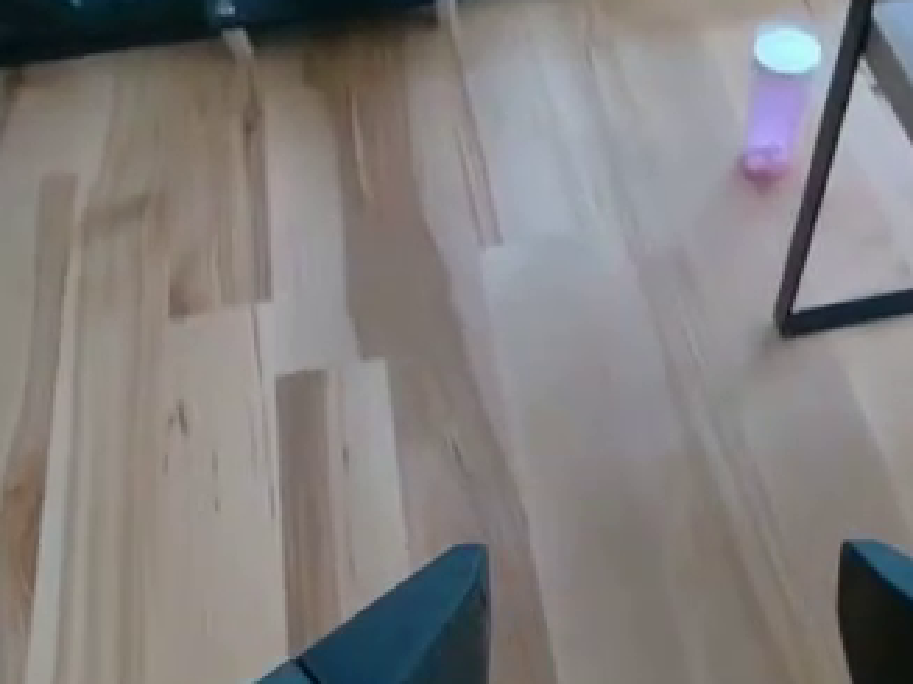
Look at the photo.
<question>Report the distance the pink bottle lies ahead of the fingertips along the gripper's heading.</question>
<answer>Approx. 0.294 meters</answer>
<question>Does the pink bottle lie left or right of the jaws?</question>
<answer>Right</answer>
